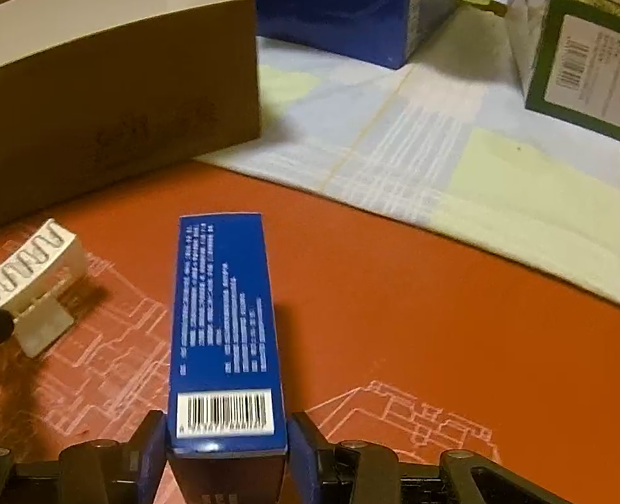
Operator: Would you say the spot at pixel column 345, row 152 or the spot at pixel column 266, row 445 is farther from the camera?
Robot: The spot at pixel column 345, row 152 lies farther out.
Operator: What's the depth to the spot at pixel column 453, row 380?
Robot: The depth is 23.8 centimeters.
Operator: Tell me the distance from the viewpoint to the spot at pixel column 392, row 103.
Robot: Depth: 40.8 centimeters.
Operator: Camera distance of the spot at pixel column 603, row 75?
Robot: The camera is 36.8 centimeters from the spot at pixel column 603, row 75.
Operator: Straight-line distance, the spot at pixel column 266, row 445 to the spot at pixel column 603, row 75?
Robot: Around 43.7 centimeters.
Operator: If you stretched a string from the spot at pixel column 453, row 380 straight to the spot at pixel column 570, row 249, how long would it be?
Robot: 14.1 centimeters or so.
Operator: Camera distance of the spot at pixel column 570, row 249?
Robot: Estimated at 30.1 centimeters.
